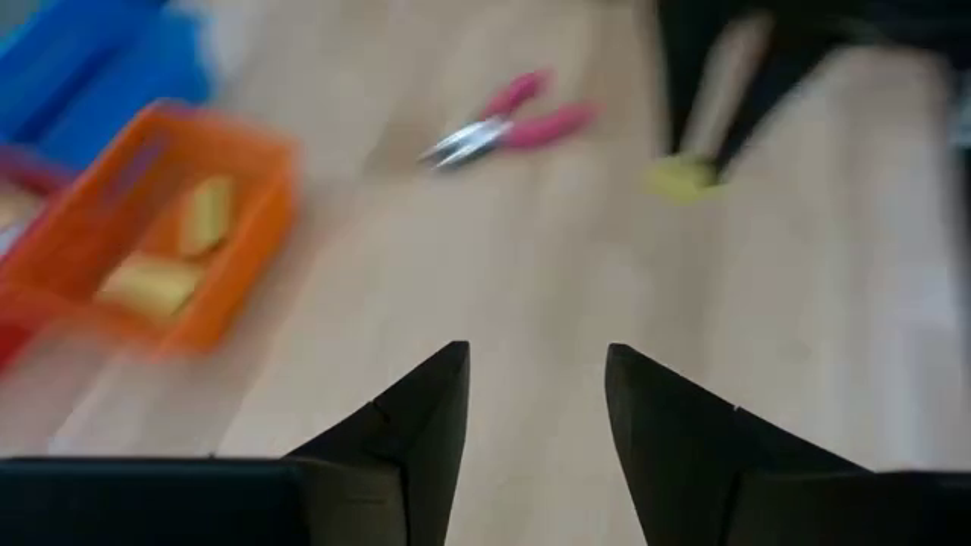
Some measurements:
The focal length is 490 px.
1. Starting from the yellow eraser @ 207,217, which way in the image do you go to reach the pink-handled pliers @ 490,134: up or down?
Up.
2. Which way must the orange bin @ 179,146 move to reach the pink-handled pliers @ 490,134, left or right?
Right.
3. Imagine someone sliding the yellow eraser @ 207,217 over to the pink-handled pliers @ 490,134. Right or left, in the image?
Right.
